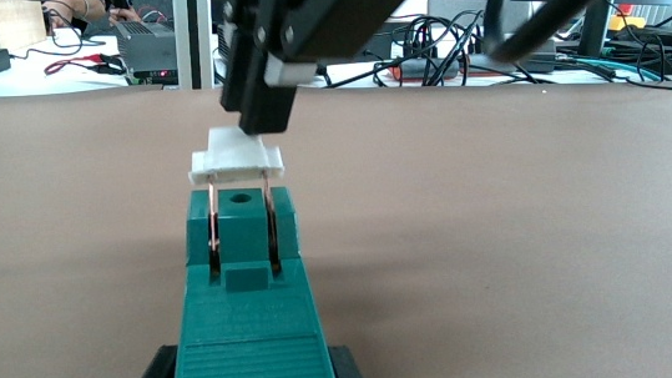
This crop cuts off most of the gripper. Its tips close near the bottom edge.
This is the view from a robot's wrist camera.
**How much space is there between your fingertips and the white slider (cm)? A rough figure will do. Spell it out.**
eight centimetres

